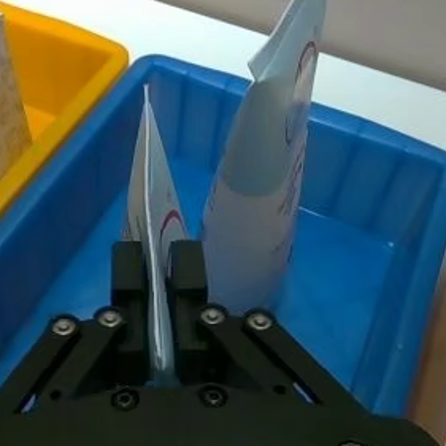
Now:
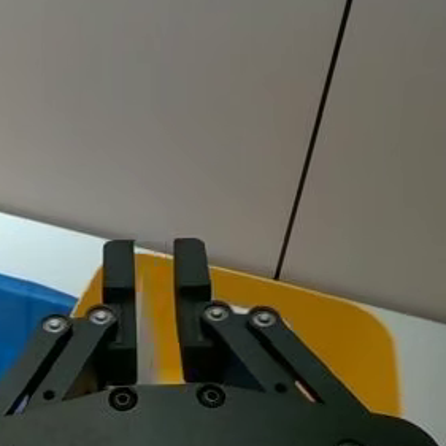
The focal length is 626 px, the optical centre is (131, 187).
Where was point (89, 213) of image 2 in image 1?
[390, 37]
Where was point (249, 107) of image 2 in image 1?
out of view
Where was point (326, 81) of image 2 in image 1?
out of view
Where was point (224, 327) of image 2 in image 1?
on the gripper
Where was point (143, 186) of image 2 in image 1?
out of view
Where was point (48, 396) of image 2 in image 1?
on the gripper
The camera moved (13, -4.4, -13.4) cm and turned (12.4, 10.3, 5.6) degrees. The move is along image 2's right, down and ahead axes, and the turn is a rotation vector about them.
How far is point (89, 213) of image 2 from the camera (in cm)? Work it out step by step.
Match in image 1: (390, 37)
Lens distortion: small
Without the rotation = (390, 37) rotated by (-12.4, -10.3, -5.6) degrees = (252, 162)
Parallax in x = 252 - 89 = 163 px
Pixels from centre = 252 - 131 = 121 px
Depth = (focal length × move right - pixels from centre × move ahead) / parallax = (626 × 13 - 121 × (-13.4)) / 163 = (8138 - (-1621.4)) / 163 = 9759.4 / 163 = 59.9 cm
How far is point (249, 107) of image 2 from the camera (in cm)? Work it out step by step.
Match in image 1: out of view, so can't triangulate
Depth ≈ 46.6 cm
